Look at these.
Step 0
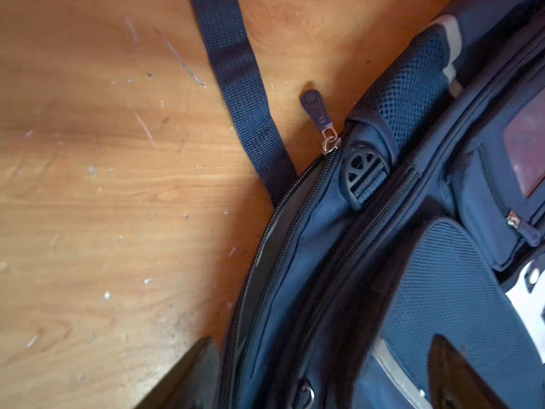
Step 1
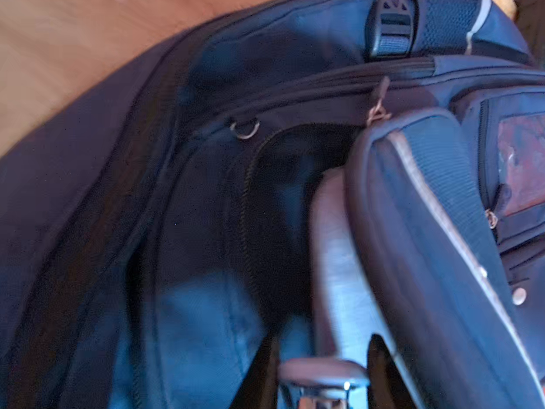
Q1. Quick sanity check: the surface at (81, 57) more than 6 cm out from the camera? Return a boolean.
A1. True

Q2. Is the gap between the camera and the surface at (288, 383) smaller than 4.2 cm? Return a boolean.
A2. False

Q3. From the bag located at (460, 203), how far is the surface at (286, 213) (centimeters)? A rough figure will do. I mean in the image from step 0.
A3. 12 cm.

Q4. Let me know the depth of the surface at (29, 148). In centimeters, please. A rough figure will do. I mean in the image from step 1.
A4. 12 cm.

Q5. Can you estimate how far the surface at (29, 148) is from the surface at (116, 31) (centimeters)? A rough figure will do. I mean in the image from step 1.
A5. 6 cm.

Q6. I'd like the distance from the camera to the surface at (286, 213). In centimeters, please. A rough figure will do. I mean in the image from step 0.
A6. 17 cm.

